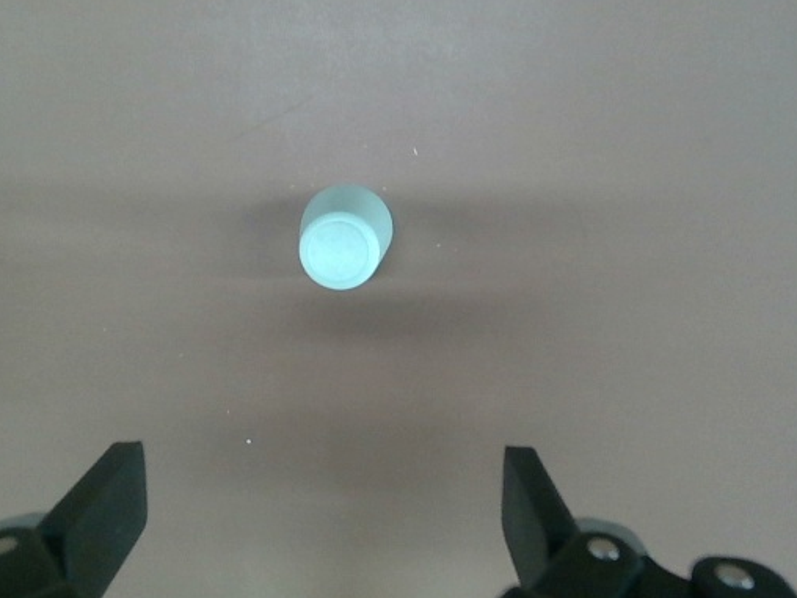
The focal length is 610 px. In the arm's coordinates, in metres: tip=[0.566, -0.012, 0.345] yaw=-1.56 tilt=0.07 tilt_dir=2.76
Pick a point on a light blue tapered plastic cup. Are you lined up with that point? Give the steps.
Light blue tapered plastic cup: pixel (347, 228)
Where the gripper would land: (362, 255)
Error right in the picture: about -0.011 m
Error up in the picture: about 0.020 m
Picture right, in the arm's axes = (cos(yaw), sin(yaw)) = (cos(-1.56), sin(-1.56)) = (0.011, -1.000)
Picture up, in the arm's axes = (-sin(yaw), cos(yaw)) = (1.000, 0.011)
Move = error right * picture right + error up * picture up = -0.011 * (0.011, -1.000) + 0.020 * (1.000, 0.011) = (0.020, 0.011) m
Goal = tip + move = (0.566, -0.012) + (0.020, 0.011) = (0.586, -0.001) m
Length of the move = sqrt(0.020^2 + 0.011^2) = 0.023 m
Lined up (within 0.02 m)? 0.023 >= 0.02, so no
